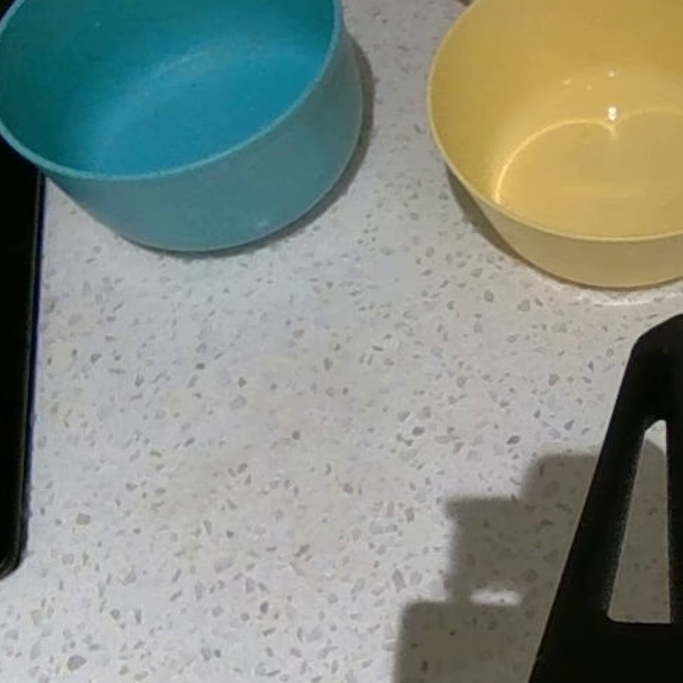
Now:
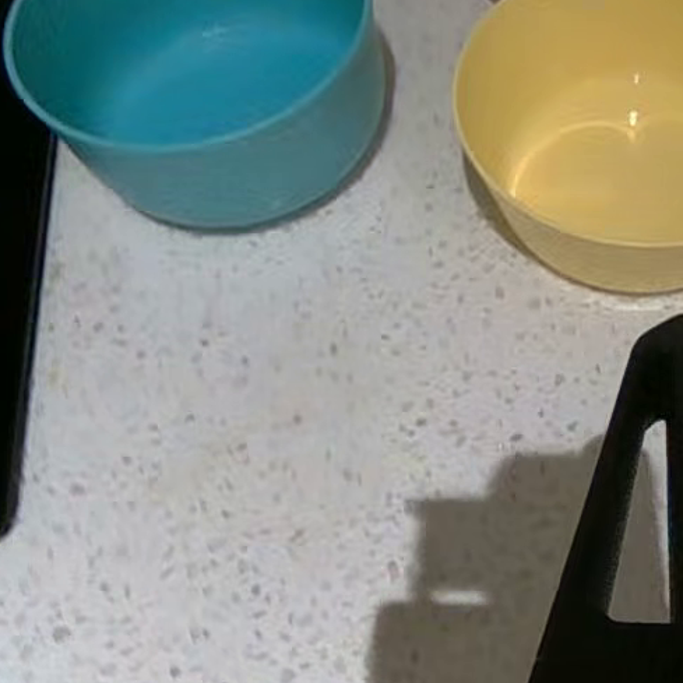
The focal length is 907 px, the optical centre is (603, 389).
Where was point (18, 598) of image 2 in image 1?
[32, 630]
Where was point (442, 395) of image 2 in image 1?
[437, 403]
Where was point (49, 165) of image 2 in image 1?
[38, 201]
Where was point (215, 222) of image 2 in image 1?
[204, 246]
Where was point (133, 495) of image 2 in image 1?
[138, 521]
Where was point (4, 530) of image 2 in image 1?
[15, 563]
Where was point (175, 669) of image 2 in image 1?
out of view
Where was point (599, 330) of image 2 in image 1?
[590, 327]
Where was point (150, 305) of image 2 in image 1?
[144, 332]
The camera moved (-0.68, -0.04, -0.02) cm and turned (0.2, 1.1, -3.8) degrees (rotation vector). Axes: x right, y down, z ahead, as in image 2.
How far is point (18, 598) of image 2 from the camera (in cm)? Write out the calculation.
Match in image 1: (32, 630)
Lens distortion: small
Corrected for the turn = (32, 630) rotated by (-0.2, -1.1, 3.8) degrees = (-8, 597)
Disparity in x = -8 − 18 = -26 px
Pixels from centre = -8 − 603 = -611 px
Depth = (focal length × move right − pixels from centre × move ahead) / disparity = (907 × (-0.68) − (-611) × (-0.02)) / (-26) = (-616.76 − 12.22) / (-26) = -628.98 / (-26) = 24.2 cm
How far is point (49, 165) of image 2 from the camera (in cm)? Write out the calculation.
Match in image 1: (38, 201)
Lens distortion: small
Corrected for the turn = (38, 201) rotated by (-0.2, -1.1, 3.8) degrees = (28, 164)
Disparity in x = 28 − 49 = -21 px
Pixels from centre = 28 − 603 = -575 px
Depth = (focal length × move right − pixels from centre × move ahead) / disparity = (907 × (-0.68) − (-575) × (-0.02)) / (-21) = (-616.76 − 11.5) / (-21) = -628.26 / (-21) = 29.9 cm
